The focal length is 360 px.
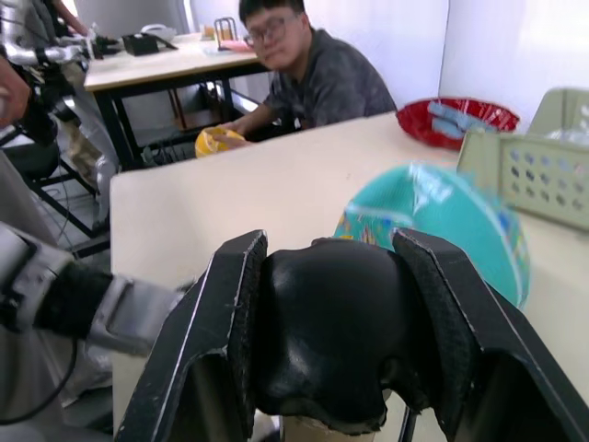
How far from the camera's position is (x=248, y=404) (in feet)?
0.211

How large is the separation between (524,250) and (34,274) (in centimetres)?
38.4

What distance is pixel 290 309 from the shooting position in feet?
0.234

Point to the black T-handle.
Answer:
(331, 343)

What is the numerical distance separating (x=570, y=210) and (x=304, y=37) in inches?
33.91

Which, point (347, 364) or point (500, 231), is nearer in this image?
point (347, 364)

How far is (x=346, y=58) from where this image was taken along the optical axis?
1038 millimetres

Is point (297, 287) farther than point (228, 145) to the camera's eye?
No

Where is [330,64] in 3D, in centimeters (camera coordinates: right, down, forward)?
(10.1, -43.6, 103.4)

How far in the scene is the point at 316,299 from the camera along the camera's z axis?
0.235 ft

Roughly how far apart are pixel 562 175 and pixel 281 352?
502 mm

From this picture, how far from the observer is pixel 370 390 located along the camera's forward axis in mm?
61

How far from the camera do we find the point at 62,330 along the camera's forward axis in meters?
0.283

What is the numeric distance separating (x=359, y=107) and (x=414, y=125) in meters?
0.288

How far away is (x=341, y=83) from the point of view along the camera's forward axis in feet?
3.329

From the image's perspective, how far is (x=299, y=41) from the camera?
104.9 cm

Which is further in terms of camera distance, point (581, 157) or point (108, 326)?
point (581, 157)

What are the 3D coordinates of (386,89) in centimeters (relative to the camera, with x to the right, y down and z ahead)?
(28.6, -40.0, 113.5)
